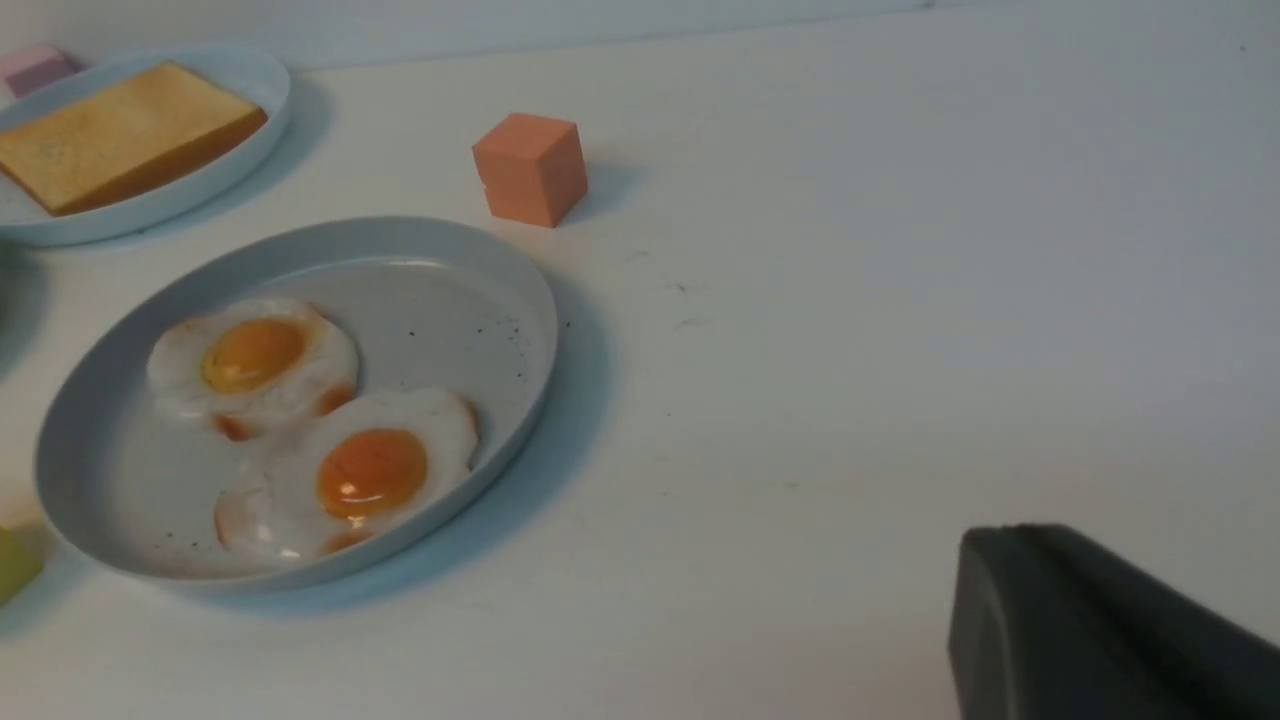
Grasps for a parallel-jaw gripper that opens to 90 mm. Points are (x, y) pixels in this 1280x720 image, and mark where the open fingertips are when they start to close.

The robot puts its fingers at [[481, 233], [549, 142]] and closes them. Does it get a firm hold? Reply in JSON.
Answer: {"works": true}

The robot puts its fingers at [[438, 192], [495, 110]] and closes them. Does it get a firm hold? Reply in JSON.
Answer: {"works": false, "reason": "misses"}

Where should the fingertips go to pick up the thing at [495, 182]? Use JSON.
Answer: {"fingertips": [[470, 184], [607, 187]]}

